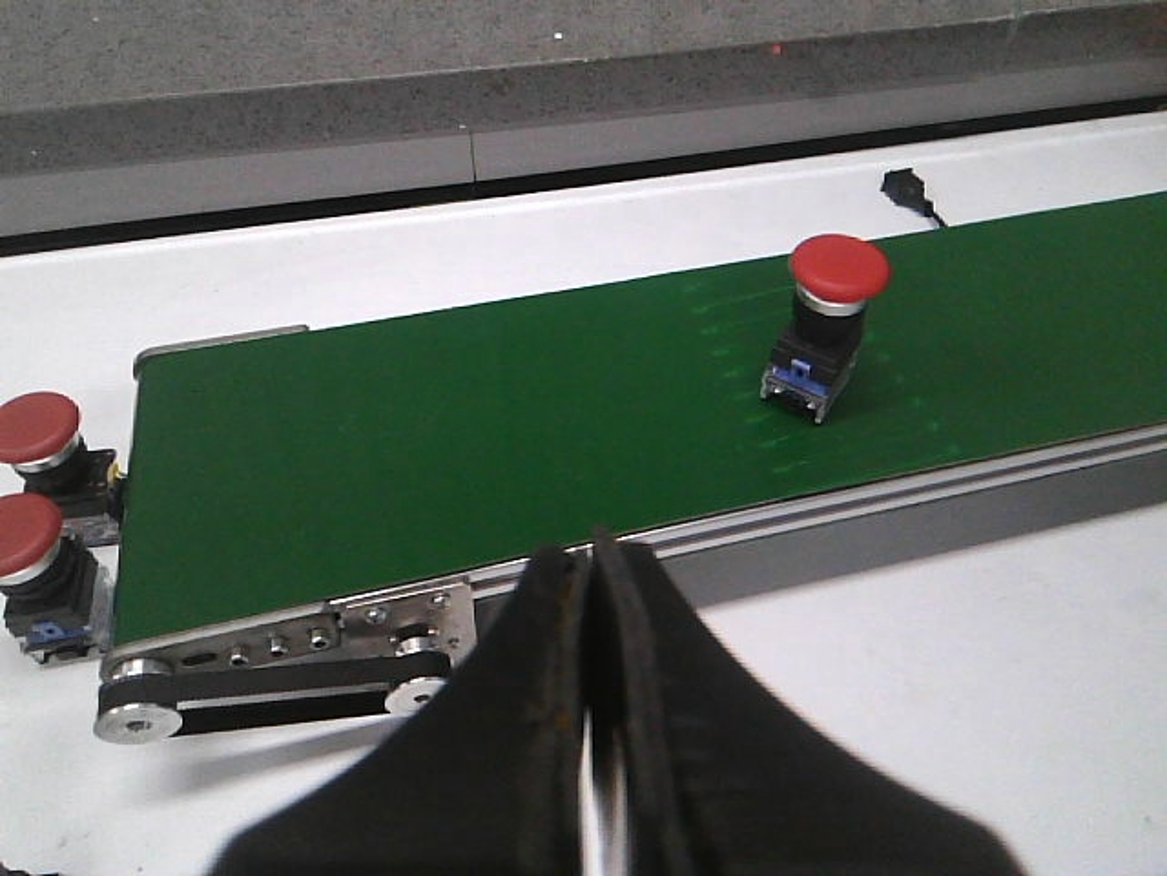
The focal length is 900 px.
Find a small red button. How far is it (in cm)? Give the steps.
Position in the image: (841, 269)
Opposite edges: (793, 253), (885, 284)
Size in pixels = √((885 - 793)² + (284 - 253)²) = 97 px
Actual size ≈ 3.7 cm
Distance from the camera = focal length × actual size / size in pixels = 900 × 3.7 / 97 = 34.3 cm
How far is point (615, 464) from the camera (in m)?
0.38
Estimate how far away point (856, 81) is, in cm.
62.6
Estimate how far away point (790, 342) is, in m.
0.37
